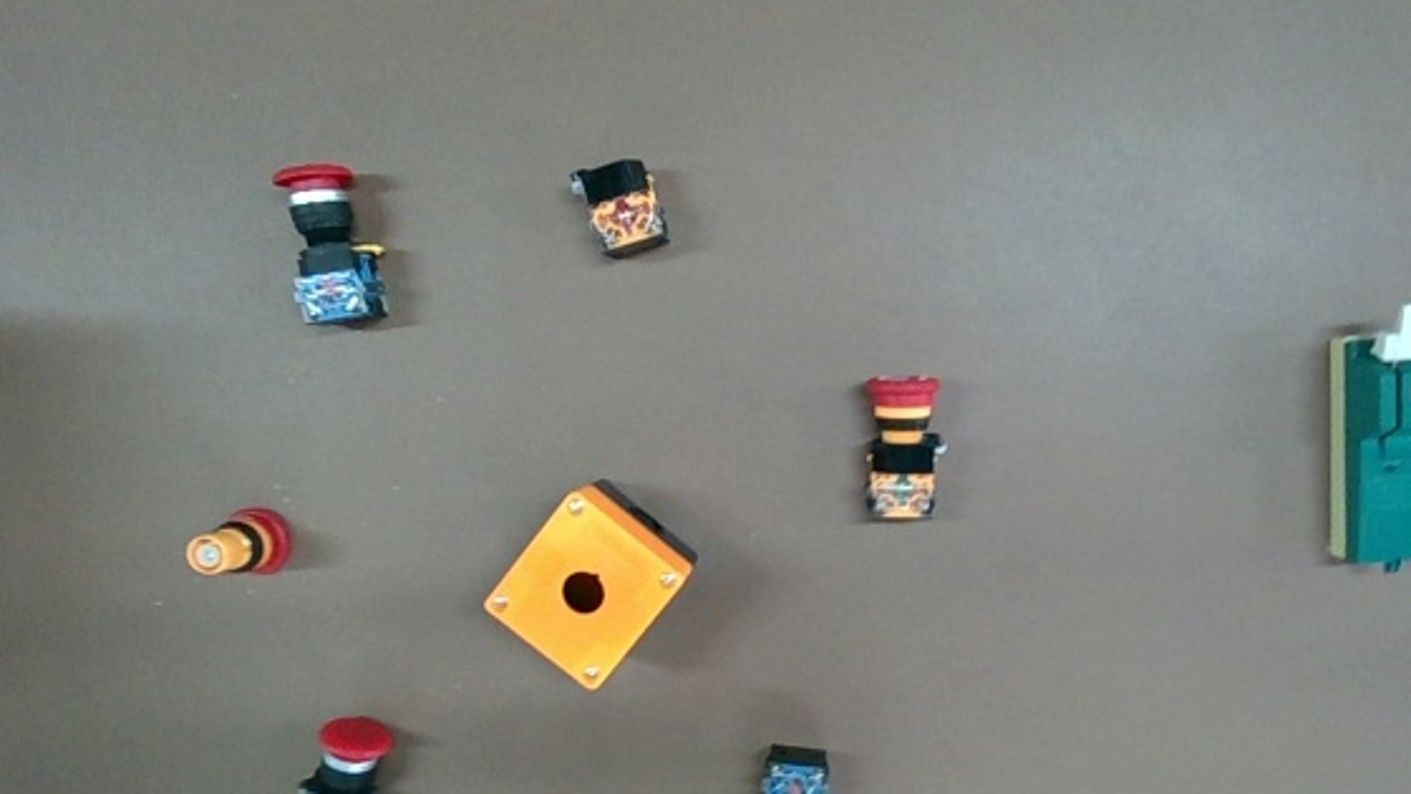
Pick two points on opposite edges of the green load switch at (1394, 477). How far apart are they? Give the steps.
Real size ≈ 12.8 cm
Edges: (1393, 570), (1396, 331)
Apparent size = √((1396 - 1393)² + (570 - 331)²) = 239 px
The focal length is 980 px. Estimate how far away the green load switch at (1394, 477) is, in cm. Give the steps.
Distance from the camera = focal length × real size / apparent size = 980 × 12.8 / 239 = 52.5 cm
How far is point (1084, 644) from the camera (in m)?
0.557
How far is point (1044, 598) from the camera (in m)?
0.553
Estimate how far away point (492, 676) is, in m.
0.566
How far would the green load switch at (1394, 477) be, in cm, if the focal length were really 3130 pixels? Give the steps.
Distance from the camera = focal length × real size / apparent size = 3130 × 12.8 / 239 = 167.6 cm
